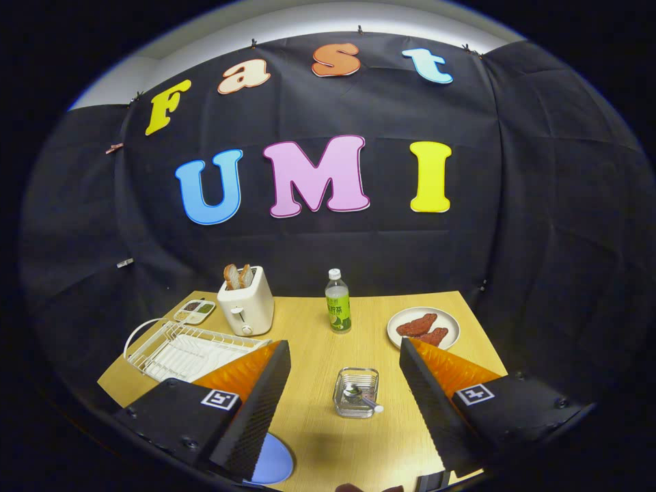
### How far into the scene is point [302, 393], counting from the camera?
38.4 cm

### Say the depth of point [346, 198].
73.9 cm

### What distance is point [489, 313] from the camera at?
78.0 cm

### How far does the camera sit from point [297, 378]?
42.9 cm

